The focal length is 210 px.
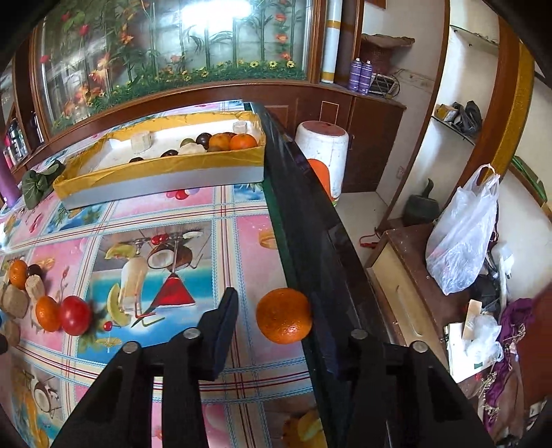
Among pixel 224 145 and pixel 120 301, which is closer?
pixel 120 301

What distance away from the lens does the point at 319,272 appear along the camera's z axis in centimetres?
15.5

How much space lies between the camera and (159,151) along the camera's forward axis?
0.28m

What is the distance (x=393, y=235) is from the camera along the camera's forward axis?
74.1cm

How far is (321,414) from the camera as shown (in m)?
0.09

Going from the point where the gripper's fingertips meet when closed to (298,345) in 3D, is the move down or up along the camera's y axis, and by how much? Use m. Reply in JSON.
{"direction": "down", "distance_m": 0.031}

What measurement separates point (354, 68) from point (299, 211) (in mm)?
1212

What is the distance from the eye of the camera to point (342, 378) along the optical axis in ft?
0.20

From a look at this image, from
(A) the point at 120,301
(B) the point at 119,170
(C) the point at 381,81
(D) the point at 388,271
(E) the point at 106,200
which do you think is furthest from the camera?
(C) the point at 381,81

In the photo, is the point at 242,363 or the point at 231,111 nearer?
the point at 242,363

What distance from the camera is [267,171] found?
0.24 metres

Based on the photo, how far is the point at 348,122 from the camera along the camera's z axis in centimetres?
103.5

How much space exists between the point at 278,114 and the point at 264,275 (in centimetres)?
118.9

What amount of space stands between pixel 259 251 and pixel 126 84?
135.9 cm

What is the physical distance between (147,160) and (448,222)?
2.702 feet

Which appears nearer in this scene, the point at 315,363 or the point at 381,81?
the point at 315,363

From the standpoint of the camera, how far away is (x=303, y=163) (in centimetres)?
26.5

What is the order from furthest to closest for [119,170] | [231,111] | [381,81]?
[381,81]
[231,111]
[119,170]

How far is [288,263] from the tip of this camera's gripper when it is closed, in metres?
0.04

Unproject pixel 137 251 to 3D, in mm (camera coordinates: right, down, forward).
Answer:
(-120, 12, 160)

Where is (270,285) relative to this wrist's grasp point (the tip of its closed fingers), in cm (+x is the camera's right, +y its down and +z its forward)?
(-0.2, -0.3, 1.8)

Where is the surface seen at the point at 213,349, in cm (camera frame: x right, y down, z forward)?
(-2.1, 3.9, 6.5)

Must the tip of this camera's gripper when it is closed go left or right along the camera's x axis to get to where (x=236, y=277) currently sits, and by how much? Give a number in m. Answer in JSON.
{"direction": "left", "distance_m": 0.027}

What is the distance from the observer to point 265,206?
202 mm

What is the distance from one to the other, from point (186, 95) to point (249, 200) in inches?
41.97

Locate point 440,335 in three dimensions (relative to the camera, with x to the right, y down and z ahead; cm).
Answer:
(54.8, 31.9, 47.3)

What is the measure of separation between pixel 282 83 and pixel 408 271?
3.591 ft
